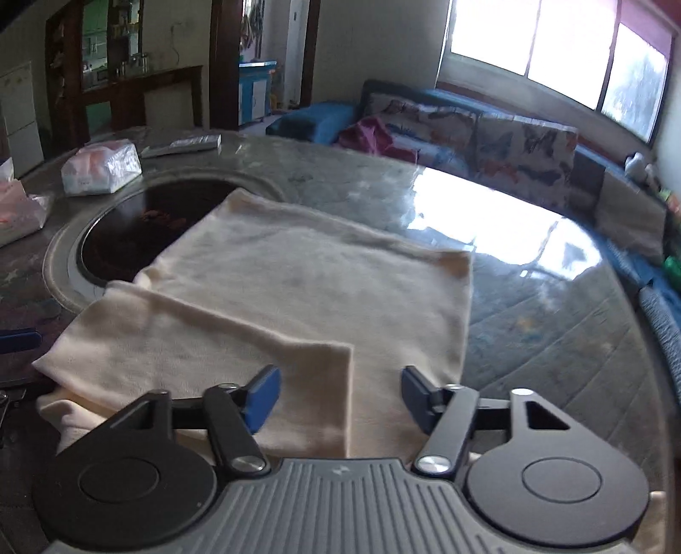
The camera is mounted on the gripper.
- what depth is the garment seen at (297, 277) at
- 27.0cm from the camera.
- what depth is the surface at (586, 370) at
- 22.8cm from the camera.
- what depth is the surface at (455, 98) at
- 150.6cm from the camera.
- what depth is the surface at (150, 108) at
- 201.2cm from the camera.
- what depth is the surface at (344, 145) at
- 137.0cm from the camera.
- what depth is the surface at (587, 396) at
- 20.7cm from the camera.
